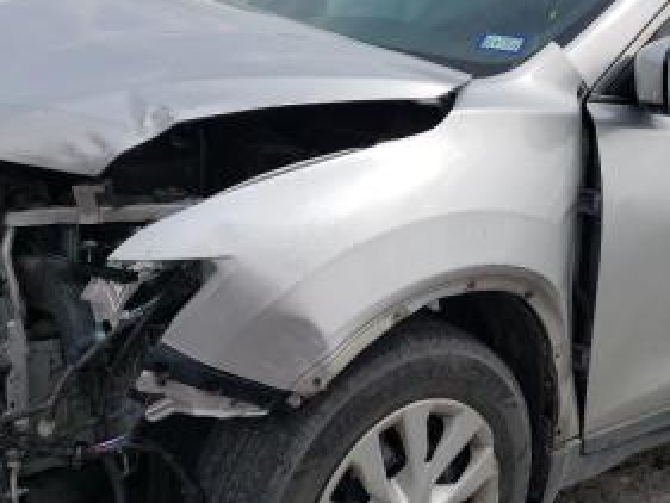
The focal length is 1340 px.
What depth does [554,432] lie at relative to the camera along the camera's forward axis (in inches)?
122

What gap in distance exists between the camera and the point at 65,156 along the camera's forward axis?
8.46 feet

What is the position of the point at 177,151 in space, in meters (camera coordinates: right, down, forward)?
(-0.34, -0.22, 2.92)

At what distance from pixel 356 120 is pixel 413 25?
48 cm

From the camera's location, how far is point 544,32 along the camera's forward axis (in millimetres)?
3110

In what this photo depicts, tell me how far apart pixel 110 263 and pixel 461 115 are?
2.61ft

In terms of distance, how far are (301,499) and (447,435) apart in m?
0.38

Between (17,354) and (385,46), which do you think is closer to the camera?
(17,354)

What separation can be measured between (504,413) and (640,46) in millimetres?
911

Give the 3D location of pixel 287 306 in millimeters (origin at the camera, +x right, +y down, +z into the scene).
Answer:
(-85, 99, 2465)

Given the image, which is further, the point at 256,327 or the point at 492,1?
the point at 492,1

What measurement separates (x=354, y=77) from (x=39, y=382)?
34.9 inches

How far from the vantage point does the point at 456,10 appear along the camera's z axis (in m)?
3.33

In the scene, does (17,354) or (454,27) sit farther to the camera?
(454,27)

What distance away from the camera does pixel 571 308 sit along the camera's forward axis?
301cm

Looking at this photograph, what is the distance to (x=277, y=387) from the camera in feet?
8.17

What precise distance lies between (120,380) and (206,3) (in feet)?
4.01

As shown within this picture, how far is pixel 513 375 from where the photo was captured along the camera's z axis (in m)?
3.02

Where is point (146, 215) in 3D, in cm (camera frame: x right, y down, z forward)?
(-39, -7, 281)

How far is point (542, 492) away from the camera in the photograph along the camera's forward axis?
3136 mm

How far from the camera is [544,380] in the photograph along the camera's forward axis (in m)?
3.04
